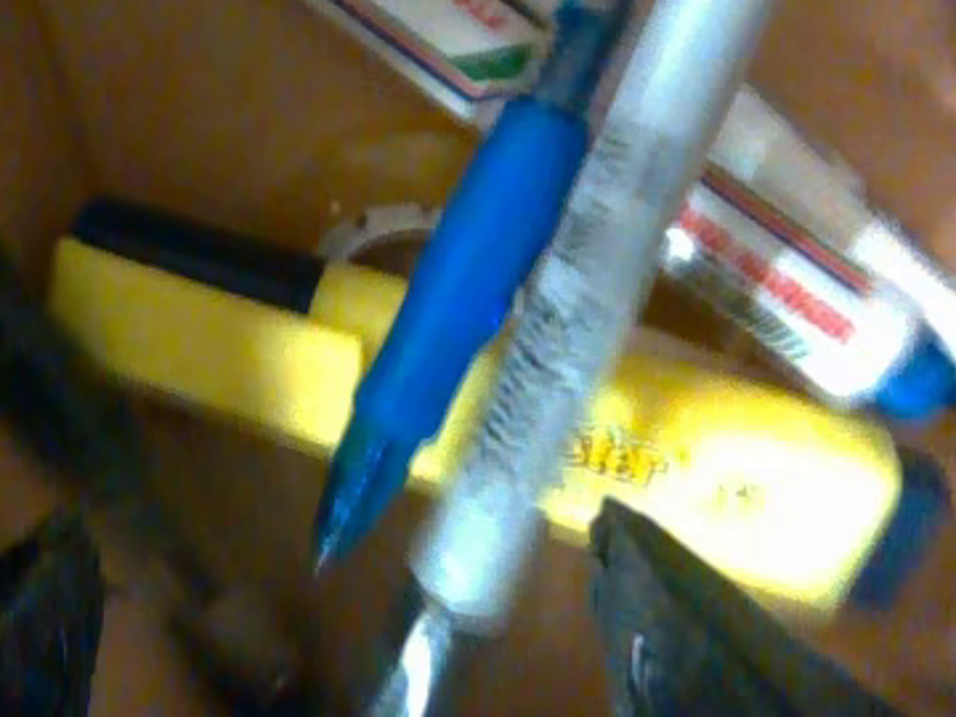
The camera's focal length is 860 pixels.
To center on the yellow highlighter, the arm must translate left.
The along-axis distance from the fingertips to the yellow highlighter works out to 2 centimetres.
